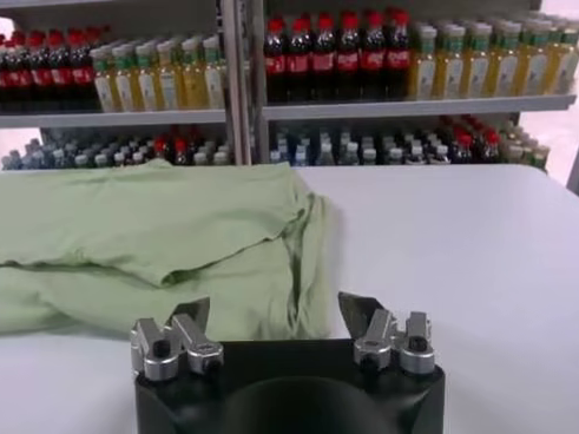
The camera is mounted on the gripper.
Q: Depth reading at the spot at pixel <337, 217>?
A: 41.0 cm
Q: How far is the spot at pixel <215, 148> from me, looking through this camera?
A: 136.5 cm
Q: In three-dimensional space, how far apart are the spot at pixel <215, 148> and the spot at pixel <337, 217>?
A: 103.4 cm
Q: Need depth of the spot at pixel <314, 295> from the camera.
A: 29.9 cm
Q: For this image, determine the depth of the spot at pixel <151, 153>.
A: 133.9 cm
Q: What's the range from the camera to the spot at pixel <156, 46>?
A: 119.2 cm
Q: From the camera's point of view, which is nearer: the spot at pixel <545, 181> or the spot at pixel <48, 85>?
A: the spot at pixel <545, 181>
